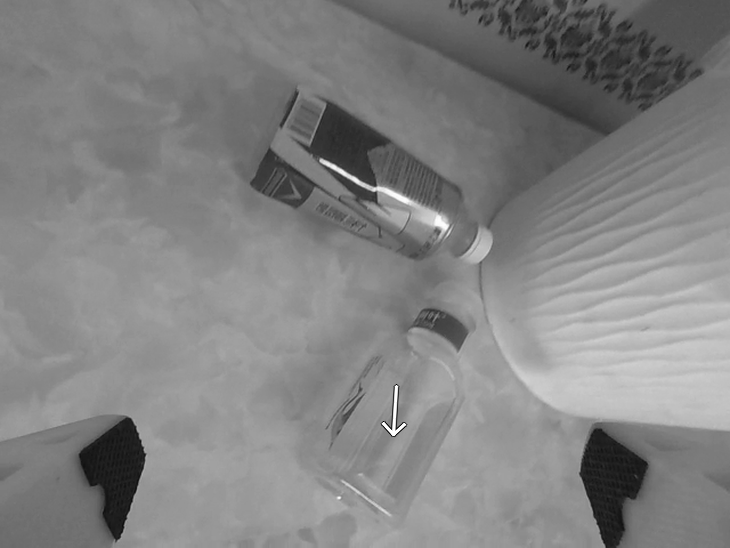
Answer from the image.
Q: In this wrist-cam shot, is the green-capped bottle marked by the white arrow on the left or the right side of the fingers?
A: Right, that's it.
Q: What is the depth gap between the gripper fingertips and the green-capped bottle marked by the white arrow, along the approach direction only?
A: It's 132 mm.
